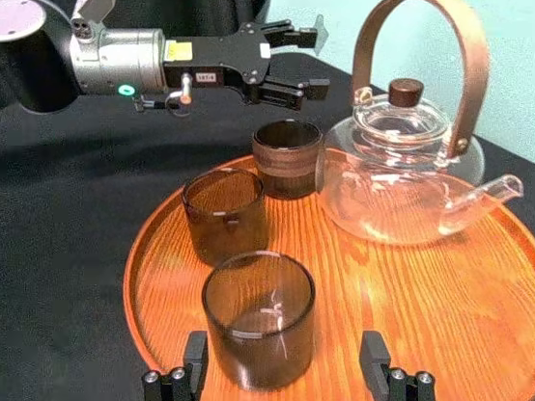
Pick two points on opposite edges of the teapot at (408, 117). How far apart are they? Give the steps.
Real size: about 13.2 cm
Edge pixels: (325, 139), (482, 99)
Size in the image = sqrt((482 - 325)^2 + (139 - 99)^2) = 162 px
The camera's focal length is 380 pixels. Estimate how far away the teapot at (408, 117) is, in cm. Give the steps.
Depth = focal length * real size / size in the image = 380 * 13.2 / 162 = 31.0 cm
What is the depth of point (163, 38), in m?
0.352
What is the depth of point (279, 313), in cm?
27.6
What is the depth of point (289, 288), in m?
0.253
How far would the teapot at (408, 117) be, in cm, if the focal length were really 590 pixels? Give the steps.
Depth = focal length * real size / size in the image = 590 * 13.2 / 162 = 48.1 cm
